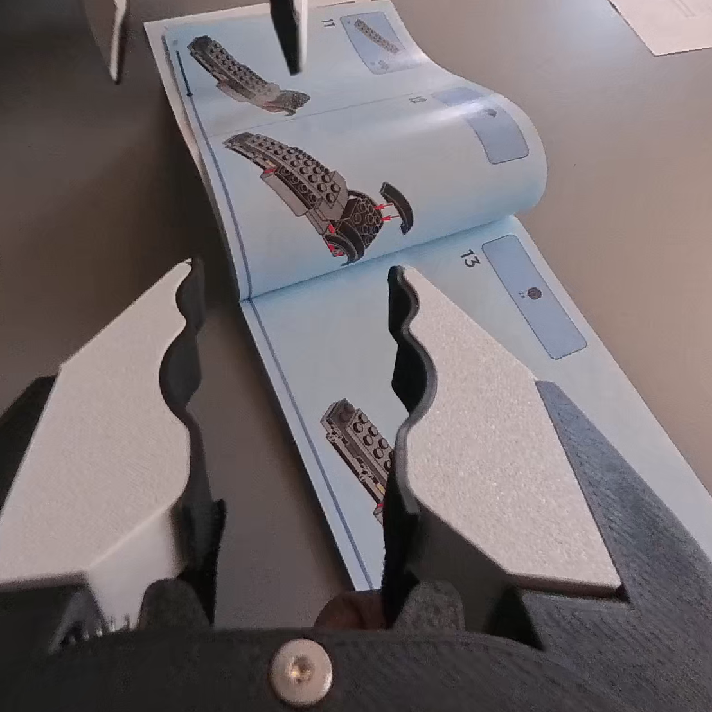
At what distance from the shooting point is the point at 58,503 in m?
0.068

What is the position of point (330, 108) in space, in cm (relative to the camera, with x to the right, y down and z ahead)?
(-1.3, -10.8, 21.7)

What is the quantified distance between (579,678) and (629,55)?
32.9 centimetres

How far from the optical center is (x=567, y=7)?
0.298 meters

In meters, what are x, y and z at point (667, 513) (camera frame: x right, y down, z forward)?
(0.042, 0.021, 0.078)

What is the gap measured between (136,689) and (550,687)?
4.0 cm

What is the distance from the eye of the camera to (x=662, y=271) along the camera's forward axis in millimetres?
234

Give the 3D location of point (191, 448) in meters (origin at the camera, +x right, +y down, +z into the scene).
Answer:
(-0.026, 0.014, 0.078)

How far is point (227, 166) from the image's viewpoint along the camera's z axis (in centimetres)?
18.3

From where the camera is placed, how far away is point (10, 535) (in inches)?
2.49

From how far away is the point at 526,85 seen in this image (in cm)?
26.8

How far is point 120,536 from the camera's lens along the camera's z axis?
0.213 feet

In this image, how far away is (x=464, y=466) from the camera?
0.081 m

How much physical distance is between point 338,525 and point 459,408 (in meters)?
0.096

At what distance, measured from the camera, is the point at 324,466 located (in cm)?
17.8
